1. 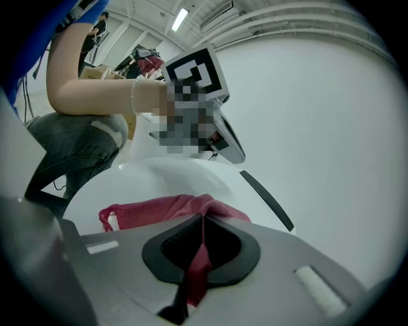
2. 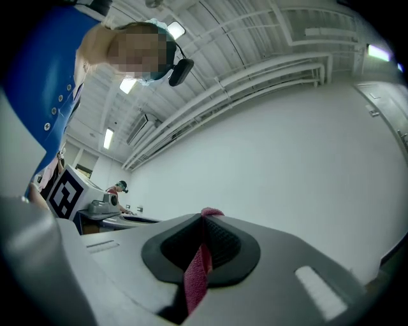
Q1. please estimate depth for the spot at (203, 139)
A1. I'd say 159.6 cm.

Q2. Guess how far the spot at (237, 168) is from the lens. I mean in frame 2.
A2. I'd say 103.7 cm.

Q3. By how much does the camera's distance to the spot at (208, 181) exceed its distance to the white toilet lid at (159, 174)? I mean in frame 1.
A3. Approximately 6.8 cm.

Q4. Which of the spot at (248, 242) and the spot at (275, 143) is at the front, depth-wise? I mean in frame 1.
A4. The nearer one is the spot at (248, 242).

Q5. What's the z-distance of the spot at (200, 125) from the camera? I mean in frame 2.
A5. Somewhere near 163.6 cm.

